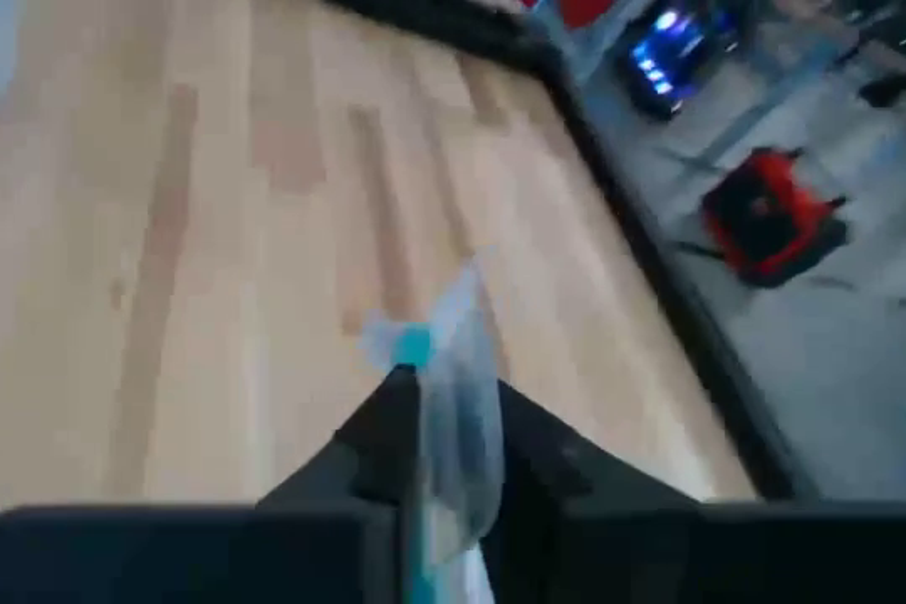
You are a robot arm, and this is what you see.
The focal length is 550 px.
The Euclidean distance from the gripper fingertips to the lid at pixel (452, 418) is 23 millimeters.
